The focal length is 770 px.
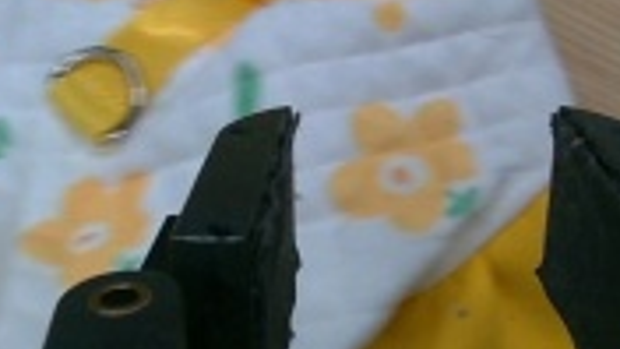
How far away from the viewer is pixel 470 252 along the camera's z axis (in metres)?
0.14

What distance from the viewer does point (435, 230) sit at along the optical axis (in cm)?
14.1

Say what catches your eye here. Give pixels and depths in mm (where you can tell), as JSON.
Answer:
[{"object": "flowered cloth", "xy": [406, 170], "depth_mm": 146}, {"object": "metal ring", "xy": [103, 75]}]

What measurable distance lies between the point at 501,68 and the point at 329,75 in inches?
1.37

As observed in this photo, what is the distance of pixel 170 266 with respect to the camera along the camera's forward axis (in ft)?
0.24

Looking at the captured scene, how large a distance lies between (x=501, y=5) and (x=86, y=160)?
9.4 centimetres

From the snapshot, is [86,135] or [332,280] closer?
[332,280]

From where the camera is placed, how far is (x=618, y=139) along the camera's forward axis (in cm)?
8.7

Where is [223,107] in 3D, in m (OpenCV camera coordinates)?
(-0.018, -0.014, 0.159)

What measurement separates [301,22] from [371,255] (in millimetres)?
53

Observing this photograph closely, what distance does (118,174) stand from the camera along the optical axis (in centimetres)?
16.5

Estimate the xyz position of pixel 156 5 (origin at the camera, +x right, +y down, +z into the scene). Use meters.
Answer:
(-0.037, -0.041, 0.185)

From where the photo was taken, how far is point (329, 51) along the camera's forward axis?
0.16 m

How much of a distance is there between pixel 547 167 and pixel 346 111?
0.04m

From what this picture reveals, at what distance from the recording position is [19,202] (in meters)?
0.16

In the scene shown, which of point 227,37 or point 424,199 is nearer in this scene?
point 424,199

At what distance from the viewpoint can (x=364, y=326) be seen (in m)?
0.13

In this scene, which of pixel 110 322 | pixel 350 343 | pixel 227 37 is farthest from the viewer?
pixel 227 37
